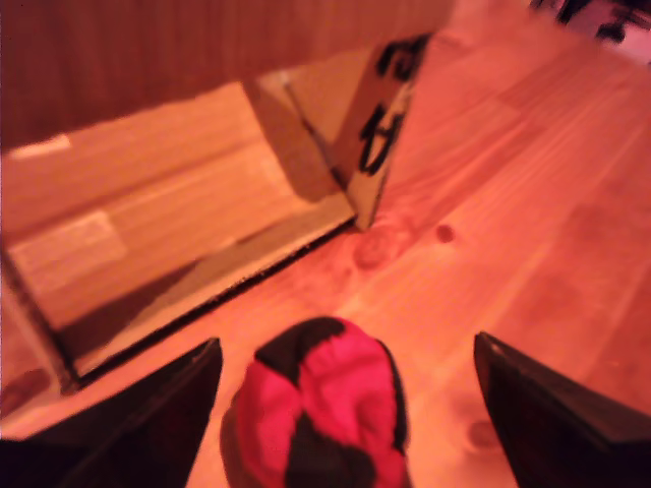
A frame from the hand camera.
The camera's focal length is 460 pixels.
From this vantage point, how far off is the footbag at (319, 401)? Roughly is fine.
14 centimetres
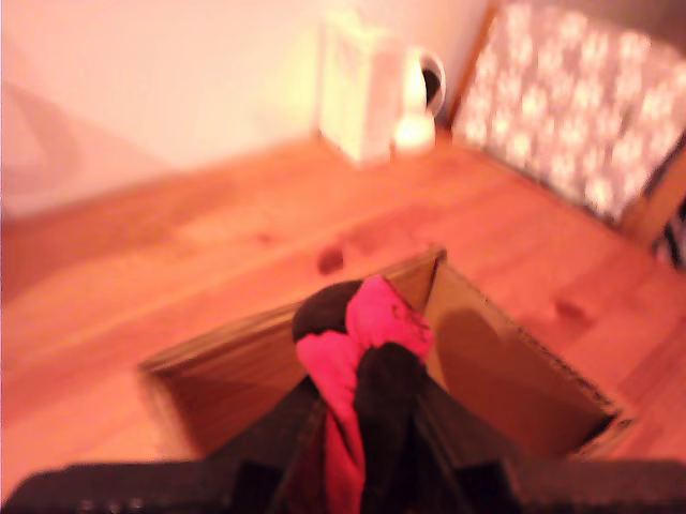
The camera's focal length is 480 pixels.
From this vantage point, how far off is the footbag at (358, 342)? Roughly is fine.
10 centimetres
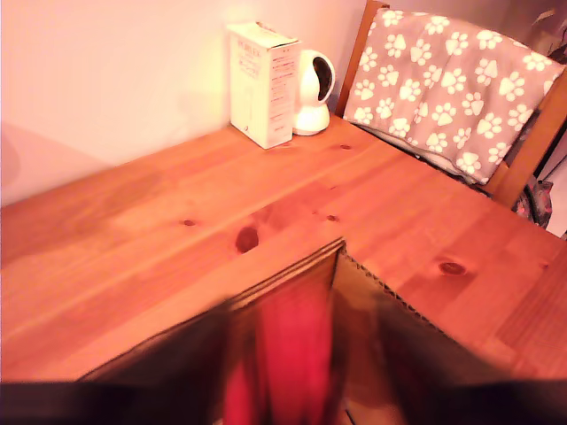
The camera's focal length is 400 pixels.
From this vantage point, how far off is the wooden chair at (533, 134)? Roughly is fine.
53 centimetres
